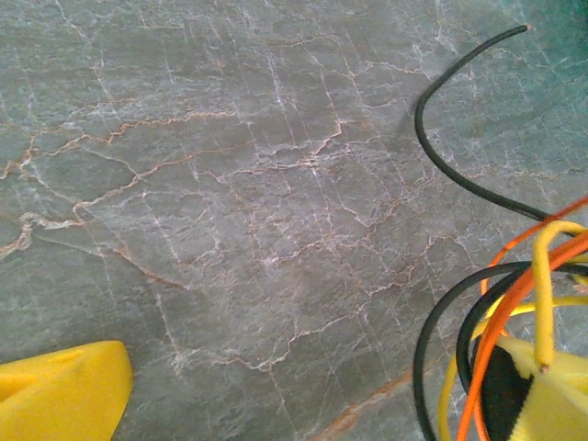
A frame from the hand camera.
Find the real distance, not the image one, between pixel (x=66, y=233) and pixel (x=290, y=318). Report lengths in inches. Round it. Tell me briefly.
Around 3 inches, point to point.
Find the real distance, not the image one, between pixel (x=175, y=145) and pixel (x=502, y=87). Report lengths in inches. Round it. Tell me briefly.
Around 7 inches, point to point.
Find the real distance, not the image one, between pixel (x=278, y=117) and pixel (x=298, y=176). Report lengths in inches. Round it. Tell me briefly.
Around 1 inch, point to point.
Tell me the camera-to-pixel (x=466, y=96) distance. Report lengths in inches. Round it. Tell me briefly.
It's 7 inches away.
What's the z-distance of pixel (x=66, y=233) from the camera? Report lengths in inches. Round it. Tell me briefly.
I'd estimate 4 inches.
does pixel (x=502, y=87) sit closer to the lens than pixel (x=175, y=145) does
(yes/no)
No
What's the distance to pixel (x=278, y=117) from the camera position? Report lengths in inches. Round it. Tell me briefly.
It's 5 inches away.
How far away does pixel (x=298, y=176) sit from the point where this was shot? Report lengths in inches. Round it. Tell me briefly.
It's roughly 5 inches from the lens.
